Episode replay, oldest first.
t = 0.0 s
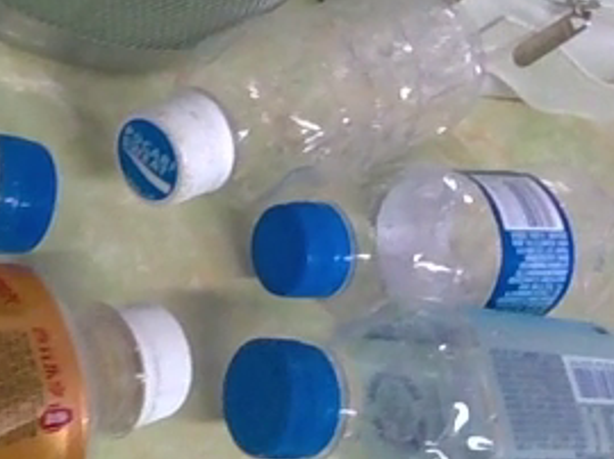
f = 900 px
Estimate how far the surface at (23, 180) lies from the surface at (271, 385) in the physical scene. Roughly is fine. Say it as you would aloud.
Three inches.
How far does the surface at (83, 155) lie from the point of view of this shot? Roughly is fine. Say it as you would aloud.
Eleven inches.
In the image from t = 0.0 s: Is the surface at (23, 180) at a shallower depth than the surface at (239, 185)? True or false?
True.
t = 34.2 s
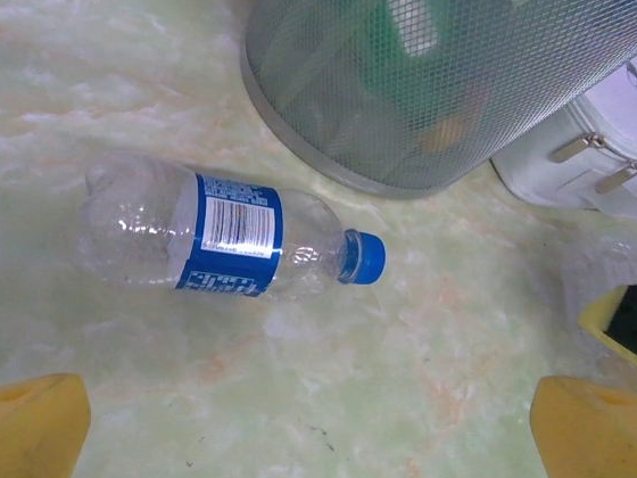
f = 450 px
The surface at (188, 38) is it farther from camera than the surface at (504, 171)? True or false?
False.
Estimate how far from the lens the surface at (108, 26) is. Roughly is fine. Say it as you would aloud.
Eleven inches.
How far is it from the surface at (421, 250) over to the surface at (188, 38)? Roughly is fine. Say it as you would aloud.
Nine inches.
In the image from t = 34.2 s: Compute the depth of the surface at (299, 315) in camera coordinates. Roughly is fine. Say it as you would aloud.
Ten inches.
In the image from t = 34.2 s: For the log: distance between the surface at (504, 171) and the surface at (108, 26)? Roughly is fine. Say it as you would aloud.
Thirteen inches.
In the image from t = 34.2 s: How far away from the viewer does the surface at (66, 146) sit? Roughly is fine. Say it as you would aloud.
Nine inches.
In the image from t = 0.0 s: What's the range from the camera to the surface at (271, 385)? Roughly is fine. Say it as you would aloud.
Ten inches.
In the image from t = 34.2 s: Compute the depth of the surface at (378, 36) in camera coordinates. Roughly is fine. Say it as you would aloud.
Nine inches.
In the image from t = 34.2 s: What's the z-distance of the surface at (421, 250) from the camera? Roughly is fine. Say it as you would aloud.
Thirteen inches.
